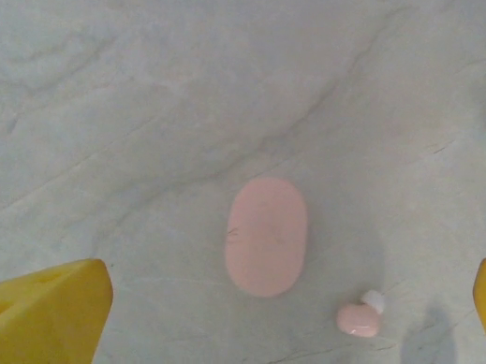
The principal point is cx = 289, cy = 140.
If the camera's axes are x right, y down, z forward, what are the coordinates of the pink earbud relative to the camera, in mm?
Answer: [36, 90, 185]
